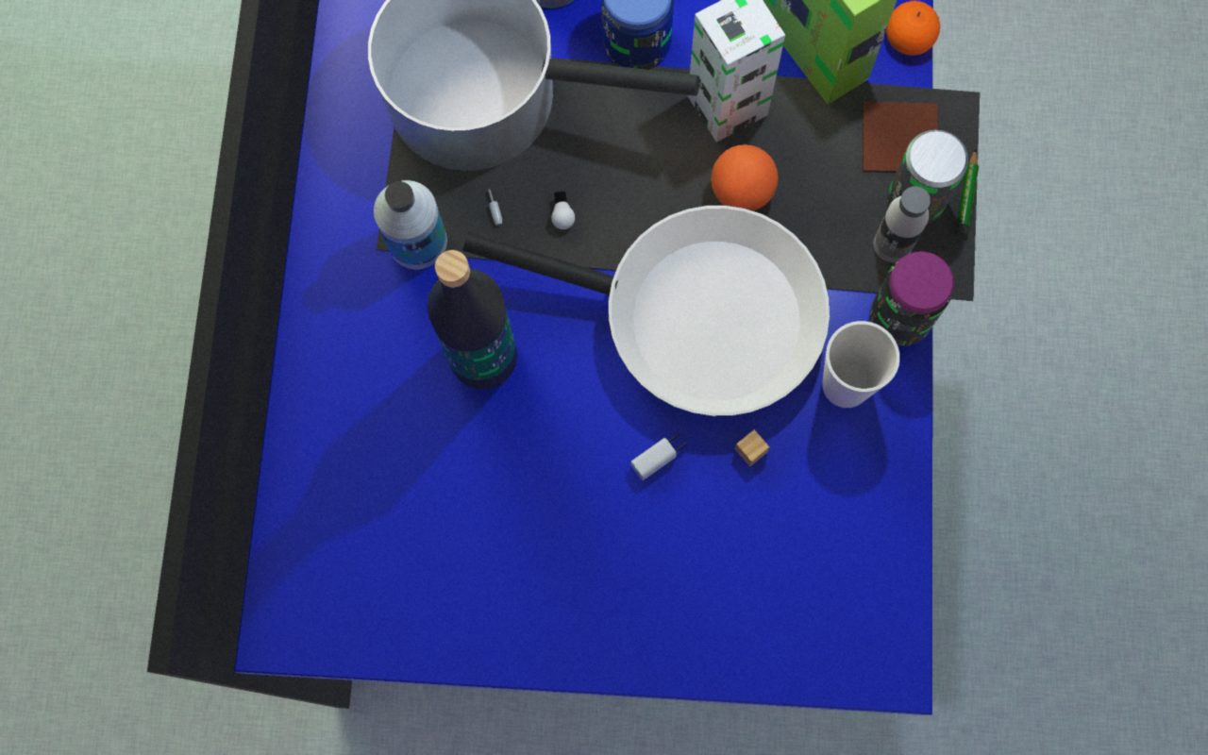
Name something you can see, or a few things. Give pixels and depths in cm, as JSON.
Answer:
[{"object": "charger", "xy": [655, 458], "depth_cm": 153.8}, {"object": "bottle", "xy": [471, 323], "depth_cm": 138.5}]

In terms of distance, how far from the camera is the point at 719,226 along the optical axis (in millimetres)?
1603

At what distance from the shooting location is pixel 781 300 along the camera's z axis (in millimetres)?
1599

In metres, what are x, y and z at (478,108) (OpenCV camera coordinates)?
(-0.147, -0.314, 1.666)

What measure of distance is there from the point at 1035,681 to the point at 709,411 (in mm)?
1091

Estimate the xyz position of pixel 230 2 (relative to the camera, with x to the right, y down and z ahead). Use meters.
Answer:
(-0.697, -0.700, 2.668)

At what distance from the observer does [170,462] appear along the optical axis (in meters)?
2.44

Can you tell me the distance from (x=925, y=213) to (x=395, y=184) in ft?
1.83

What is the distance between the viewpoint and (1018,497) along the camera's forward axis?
2.40m

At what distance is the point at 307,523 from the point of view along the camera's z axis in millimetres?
1548

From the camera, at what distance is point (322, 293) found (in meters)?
1.62

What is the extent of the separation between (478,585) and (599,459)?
0.19 m

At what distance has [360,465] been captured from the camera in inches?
61.56

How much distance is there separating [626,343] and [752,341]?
14.3 centimetres

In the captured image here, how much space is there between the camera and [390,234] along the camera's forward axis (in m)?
1.53

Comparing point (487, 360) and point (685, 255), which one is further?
point (685, 255)

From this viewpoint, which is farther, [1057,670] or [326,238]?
[1057,670]
